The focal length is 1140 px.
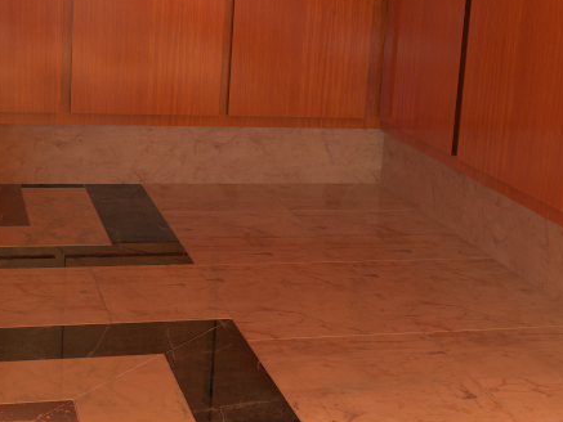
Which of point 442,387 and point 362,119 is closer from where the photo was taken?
point 442,387

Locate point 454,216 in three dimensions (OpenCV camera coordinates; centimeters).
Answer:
(64, 2, 421)

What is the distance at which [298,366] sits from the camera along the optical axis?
286 cm

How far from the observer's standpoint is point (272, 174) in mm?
4790

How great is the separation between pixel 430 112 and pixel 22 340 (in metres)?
1.95

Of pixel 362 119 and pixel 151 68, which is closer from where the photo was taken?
pixel 151 68

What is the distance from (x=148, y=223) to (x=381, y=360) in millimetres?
1394

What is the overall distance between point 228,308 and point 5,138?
5.31ft

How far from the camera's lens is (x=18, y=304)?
10.4 ft

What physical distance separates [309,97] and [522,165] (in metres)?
1.32

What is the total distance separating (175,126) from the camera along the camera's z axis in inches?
182

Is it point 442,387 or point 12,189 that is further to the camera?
point 12,189

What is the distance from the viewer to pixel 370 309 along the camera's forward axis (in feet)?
10.9

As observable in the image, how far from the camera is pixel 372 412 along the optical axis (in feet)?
8.58

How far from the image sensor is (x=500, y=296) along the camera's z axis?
3.50 metres

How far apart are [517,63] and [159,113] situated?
1.56 metres

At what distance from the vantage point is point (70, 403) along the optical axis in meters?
2.57

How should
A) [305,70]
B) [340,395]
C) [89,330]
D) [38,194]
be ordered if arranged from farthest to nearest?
[305,70] → [38,194] → [89,330] → [340,395]

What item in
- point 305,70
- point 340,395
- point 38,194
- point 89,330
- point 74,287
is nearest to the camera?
point 340,395

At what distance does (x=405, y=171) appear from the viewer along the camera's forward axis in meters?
4.66

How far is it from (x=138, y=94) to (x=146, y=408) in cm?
215

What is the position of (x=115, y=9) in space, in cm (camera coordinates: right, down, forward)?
(-64, -78, 439)

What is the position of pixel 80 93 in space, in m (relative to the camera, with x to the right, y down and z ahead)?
(-0.78, -0.46, 4.44)
